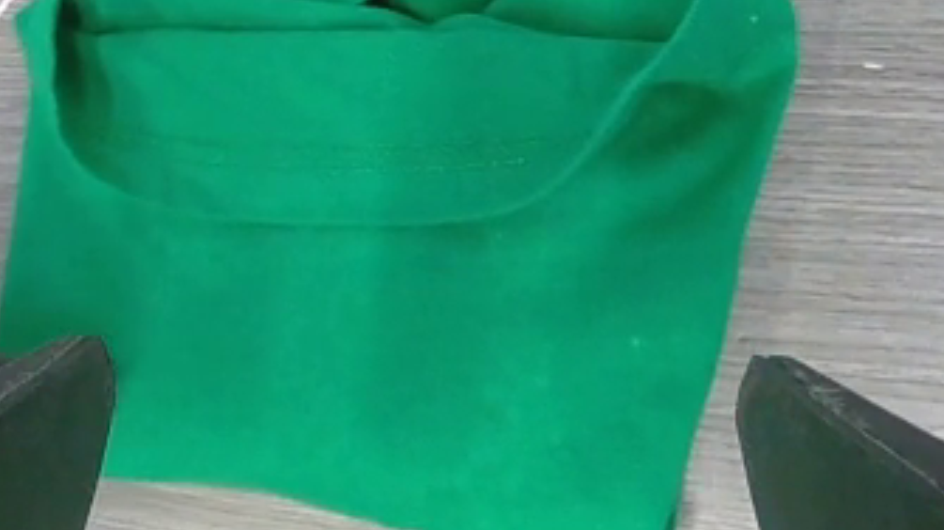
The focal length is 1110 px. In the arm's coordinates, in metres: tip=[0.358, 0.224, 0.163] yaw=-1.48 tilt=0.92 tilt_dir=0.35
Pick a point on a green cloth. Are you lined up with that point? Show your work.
Green cloth: pixel (412, 49)
Where the gripper would land if it went straight down: (585, 322)
Offset right in the picture ~ -0.041 m
Offset up in the picture ~ 0.065 m
Picture right, in the arm's axes = (cos(yaw), sin(yaw)) = (cos(-1.48), sin(-1.48)) = (0.091, -0.996)
Picture up, in the arm's axes = (-sin(yaw), cos(yaw)) = (0.996, 0.091)
Move = offset right * picture right + offset up * picture up = -0.041 * (0.091, -0.996) + 0.065 * (0.996, 0.091) = (0.061, 0.047) m
New position = tip + move = (0.358, 0.224) + (0.061, 0.047) = (0.419, 0.271) m
Distance to move = sqrt(0.061**2 + 0.047**2) = 0.077 m
Lined up (within 0.02 m)? 0.077 >= 0.02, so no
